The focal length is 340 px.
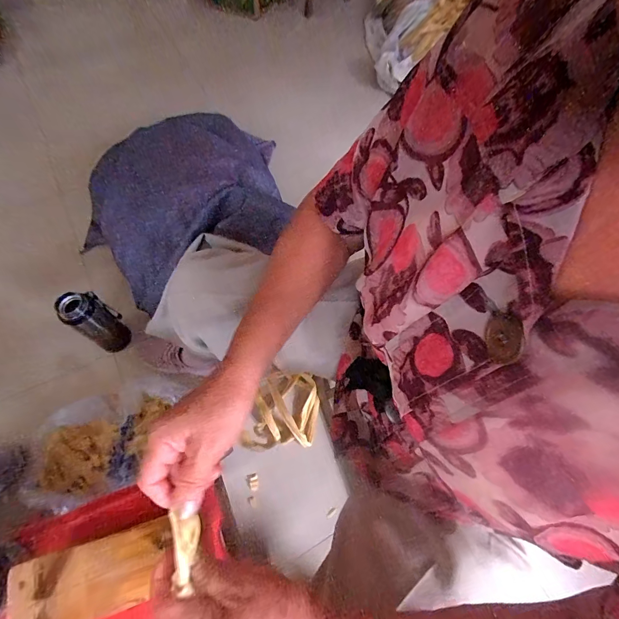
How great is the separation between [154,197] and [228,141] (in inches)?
14.04

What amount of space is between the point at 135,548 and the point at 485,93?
17.56 inches

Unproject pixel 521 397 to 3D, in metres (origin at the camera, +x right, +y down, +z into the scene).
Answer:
(0.125, 0.052, 0.197)

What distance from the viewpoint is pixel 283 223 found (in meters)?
0.842

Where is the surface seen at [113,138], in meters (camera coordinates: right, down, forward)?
(-1.211, -1.058, 2.073)

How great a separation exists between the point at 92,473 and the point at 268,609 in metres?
0.603

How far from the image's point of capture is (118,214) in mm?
789

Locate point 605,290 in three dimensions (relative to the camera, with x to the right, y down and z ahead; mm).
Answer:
(138, -9, 157)

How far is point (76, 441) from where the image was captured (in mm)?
699

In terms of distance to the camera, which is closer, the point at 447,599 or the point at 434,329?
the point at 434,329

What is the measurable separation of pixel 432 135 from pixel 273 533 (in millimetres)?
767

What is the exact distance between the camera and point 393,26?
4.330 feet

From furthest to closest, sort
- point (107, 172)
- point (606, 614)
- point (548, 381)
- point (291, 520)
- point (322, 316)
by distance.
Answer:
point (107, 172), point (291, 520), point (322, 316), point (606, 614), point (548, 381)

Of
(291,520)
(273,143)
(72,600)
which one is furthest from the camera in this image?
(273,143)

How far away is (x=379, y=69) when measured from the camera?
1209 mm

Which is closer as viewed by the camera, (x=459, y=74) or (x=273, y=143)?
(x=459, y=74)

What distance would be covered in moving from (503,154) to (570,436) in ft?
0.499

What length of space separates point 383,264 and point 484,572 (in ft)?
1.061

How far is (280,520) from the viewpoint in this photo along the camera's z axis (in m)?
0.710

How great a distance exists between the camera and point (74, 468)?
2.174 ft

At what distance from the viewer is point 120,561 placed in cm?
30.2

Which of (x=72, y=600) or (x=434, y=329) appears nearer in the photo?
(x=434, y=329)

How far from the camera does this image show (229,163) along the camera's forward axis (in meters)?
0.865
